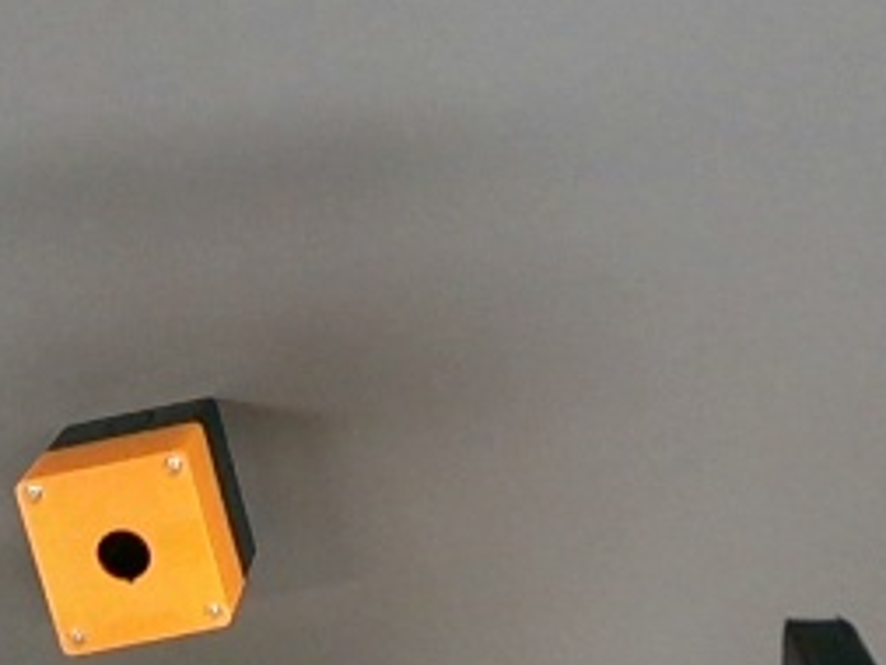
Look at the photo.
Query: Give the depth of the orange-capped switch at x=141, y=544 relative to the camera.
Options: 36.8cm | 55.4cm
Result: 55.4cm
Query: Give me the width of the orange-capped switch at x=141, y=544, please.
Options: 20.3cm | 13.0cm | 8.4cm | 31.7cm
Result: 8.4cm
